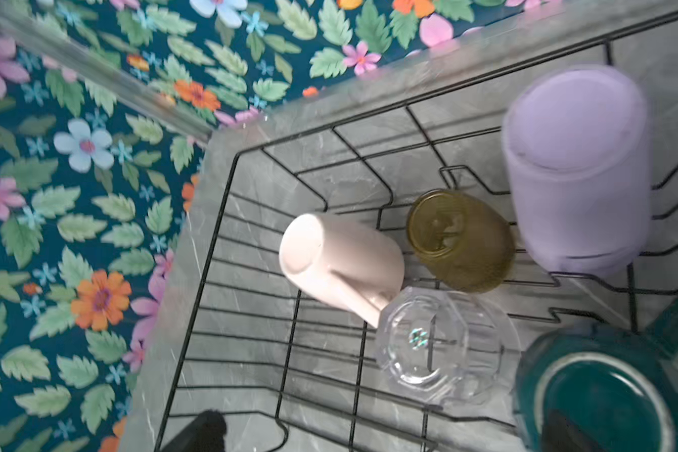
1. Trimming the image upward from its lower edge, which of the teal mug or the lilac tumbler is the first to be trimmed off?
the teal mug
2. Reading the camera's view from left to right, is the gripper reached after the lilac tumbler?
no
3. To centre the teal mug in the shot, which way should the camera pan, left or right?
right
